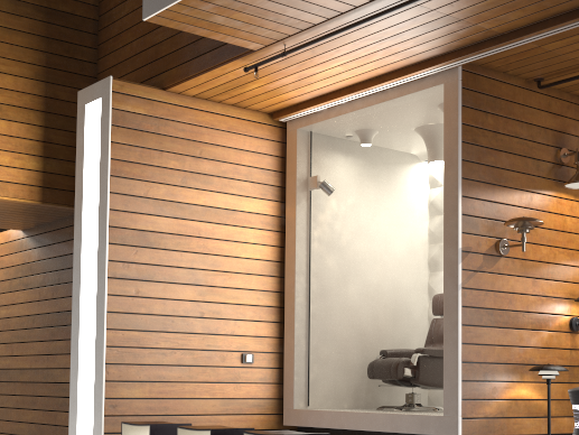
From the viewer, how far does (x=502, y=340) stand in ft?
24.2

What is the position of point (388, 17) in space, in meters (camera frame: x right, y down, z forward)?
(0.64, -1.29, 6.63)

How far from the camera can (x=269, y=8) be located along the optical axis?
6.48 metres

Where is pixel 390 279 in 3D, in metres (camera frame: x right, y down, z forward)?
(0.95, 0.59, 9.35)

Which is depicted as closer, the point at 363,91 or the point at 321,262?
the point at 363,91

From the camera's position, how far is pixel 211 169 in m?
8.43

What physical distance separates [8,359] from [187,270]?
122 inches

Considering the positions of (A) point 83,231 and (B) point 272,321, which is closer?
(A) point 83,231

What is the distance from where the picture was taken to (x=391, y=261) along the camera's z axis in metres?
9.38

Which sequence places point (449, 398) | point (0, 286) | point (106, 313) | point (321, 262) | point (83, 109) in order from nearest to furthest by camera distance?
point (449, 398), point (106, 313), point (83, 109), point (321, 262), point (0, 286)

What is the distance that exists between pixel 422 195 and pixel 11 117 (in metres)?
3.91

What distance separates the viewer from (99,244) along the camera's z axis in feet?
25.6

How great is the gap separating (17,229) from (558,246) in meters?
5.38

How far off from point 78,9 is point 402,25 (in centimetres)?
365

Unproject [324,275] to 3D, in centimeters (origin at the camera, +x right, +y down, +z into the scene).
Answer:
(31, 52, 884)

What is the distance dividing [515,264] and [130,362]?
307 cm

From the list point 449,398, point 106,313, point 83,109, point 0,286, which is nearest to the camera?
point 449,398

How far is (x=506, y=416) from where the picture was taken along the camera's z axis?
24.0ft

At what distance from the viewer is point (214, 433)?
620 centimetres

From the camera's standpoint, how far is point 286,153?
8.97 metres

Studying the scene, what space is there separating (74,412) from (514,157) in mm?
4003

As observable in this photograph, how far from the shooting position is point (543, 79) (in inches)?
310

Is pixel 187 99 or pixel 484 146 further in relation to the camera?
pixel 187 99
